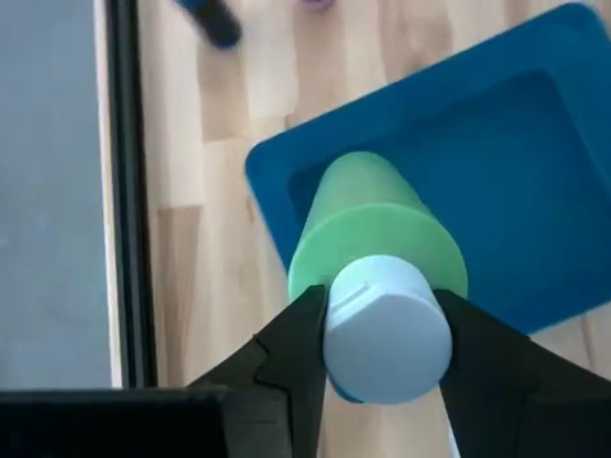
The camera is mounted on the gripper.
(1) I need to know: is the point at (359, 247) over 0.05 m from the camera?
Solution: yes
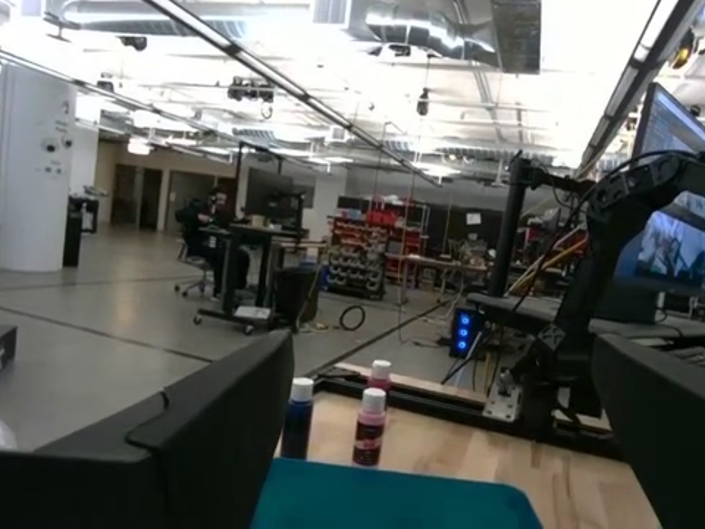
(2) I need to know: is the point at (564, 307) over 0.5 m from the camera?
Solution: yes
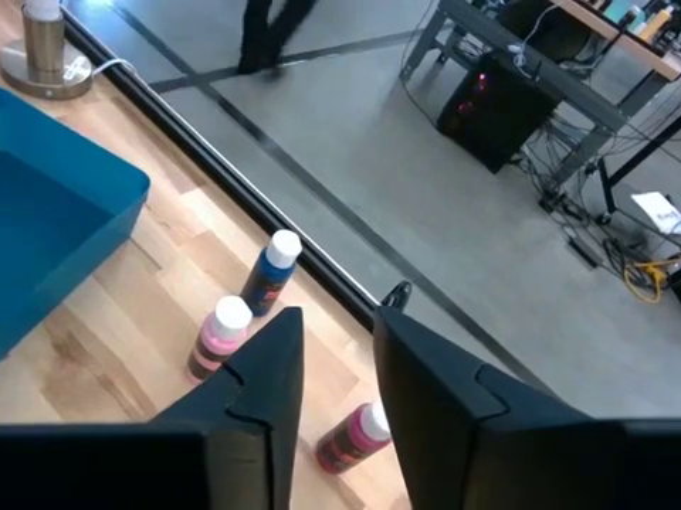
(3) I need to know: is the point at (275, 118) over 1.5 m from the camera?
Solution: yes
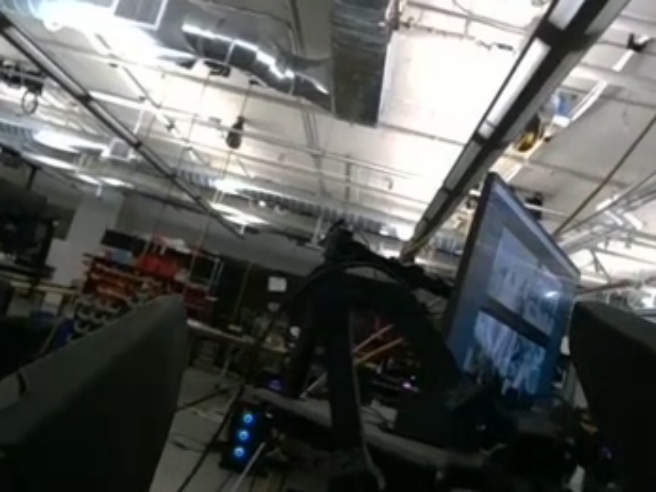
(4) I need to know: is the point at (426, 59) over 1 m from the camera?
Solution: yes
